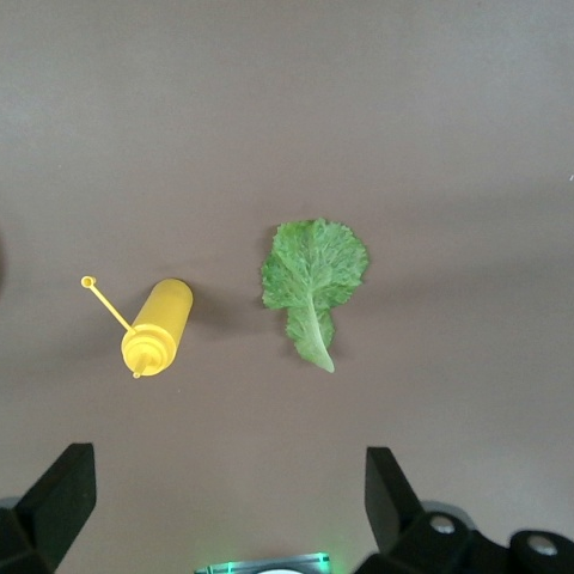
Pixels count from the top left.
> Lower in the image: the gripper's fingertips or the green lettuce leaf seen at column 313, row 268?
the gripper's fingertips
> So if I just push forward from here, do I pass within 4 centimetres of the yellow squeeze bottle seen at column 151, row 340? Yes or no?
no
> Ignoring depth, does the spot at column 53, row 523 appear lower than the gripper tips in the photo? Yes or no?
yes
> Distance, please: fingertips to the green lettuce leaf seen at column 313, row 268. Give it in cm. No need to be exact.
roughly 36 centimetres
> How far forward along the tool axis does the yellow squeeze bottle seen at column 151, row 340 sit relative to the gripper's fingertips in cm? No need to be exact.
roughly 23 centimetres
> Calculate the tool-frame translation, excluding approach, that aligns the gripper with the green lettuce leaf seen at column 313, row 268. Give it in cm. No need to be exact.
right: 7 centimetres, up: 4 centimetres
